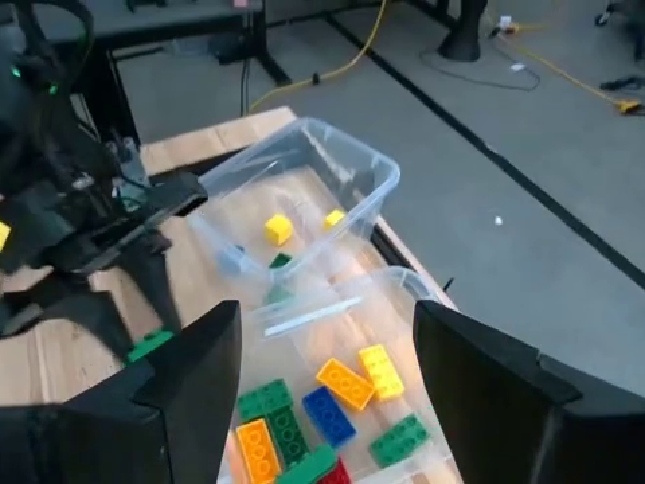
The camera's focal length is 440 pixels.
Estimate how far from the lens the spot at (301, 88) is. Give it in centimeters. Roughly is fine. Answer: 250
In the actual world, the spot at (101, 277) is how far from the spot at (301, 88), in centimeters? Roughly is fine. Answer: 211
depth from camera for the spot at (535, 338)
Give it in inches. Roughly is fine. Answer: 62
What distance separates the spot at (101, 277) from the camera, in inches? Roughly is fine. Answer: 25
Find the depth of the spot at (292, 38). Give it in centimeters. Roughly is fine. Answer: 287
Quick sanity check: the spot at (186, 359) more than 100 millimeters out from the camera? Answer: No.
